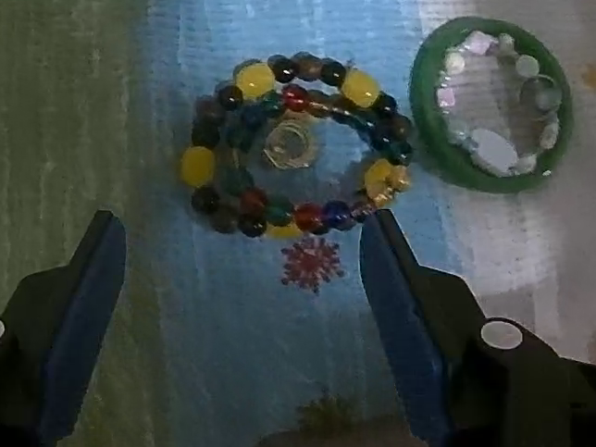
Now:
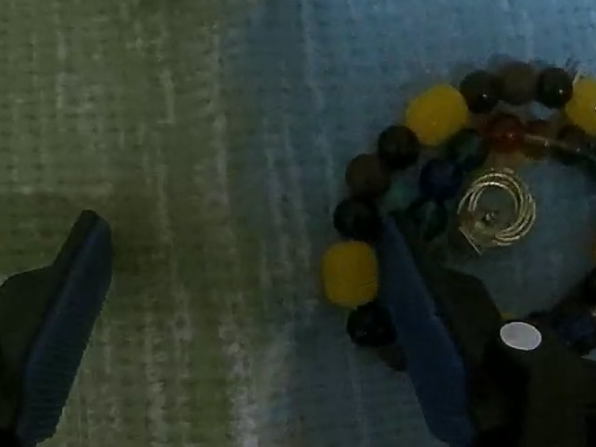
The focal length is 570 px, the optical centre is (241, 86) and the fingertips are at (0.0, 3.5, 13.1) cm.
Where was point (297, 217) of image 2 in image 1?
[167, 132]
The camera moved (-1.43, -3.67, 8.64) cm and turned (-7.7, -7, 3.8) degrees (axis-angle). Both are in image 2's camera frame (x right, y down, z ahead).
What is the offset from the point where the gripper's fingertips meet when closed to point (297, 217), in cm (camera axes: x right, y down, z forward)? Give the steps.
Same point in image 1: (167, 132)
Lens distortion: small
Corrected for the turn = (167, 132) rotated by (7.7, 7, -3.8) degrees = (238, 58)
Shift in y = 58 - 217 = -159 px
Pixels from centre = 58 - 86 = -28 px
Depth = (focal length * move down - pixels from centre * move ahead) / shift = (570 * (-3.67) - (-28) * 8.64) / (-159) = (-2091.9 - (-241.92)) / (-159) = -1849.98 / (-159) = 11.6 cm
Right of the camera = (x - centre x) * depth / focal length = (297 - 241) * 11.6 / 570 = 1.1 cm
Down from the camera = (y - centre y) * depth / focal length = (217 - 86) * 11.6 / 570 = 2.7 cm
Offset = (right, down, depth) - fingertips = (1.1, 2.7, 11.6) - (0.0, 3.5, 13.1) = (1.1, -0.8, -1.5) cm
Between the fingers? maybe
